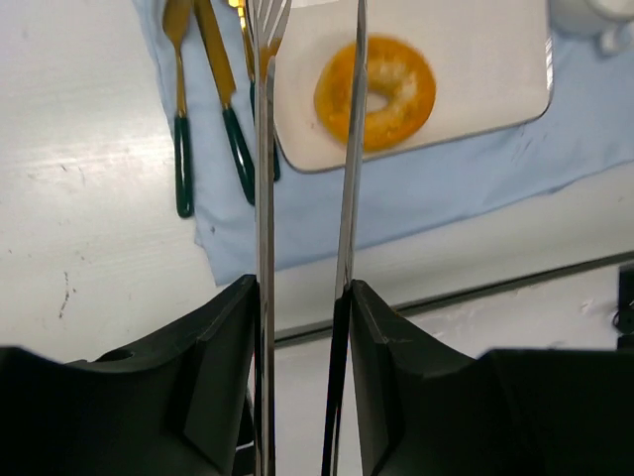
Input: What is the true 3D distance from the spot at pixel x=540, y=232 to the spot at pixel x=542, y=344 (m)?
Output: Somewhere around 0.124 meters.
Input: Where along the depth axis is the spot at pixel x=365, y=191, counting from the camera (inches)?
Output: Its depth is about 13.7 inches.
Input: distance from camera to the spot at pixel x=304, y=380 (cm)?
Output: Its depth is about 37.1 centimeters.
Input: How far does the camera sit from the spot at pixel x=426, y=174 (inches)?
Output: That's 13.9 inches.
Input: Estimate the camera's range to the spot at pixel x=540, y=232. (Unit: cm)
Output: That's 40.0 centimeters.
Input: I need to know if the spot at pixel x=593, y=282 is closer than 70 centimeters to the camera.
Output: Yes
